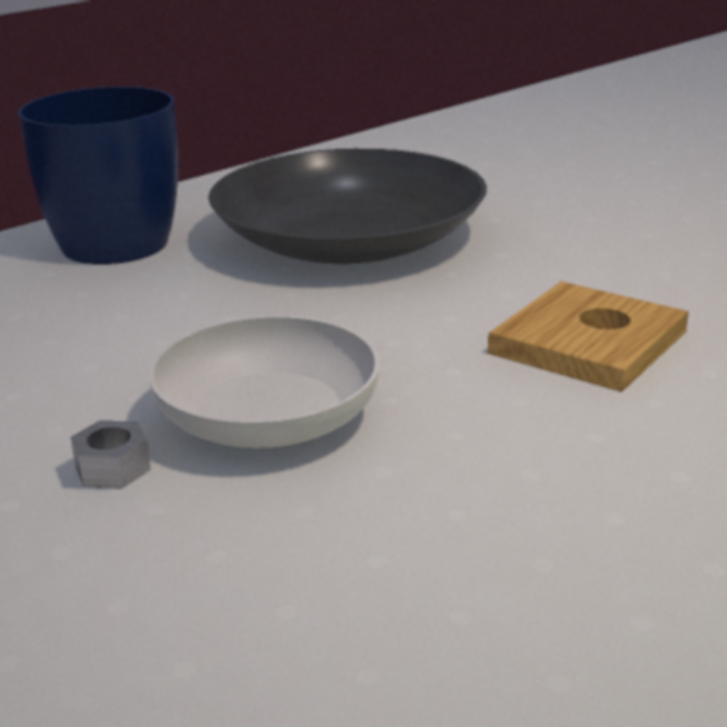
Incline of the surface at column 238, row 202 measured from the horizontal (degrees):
45
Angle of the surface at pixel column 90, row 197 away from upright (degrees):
6
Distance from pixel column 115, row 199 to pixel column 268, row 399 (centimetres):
18
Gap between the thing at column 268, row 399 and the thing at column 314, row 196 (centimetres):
8
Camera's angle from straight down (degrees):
63
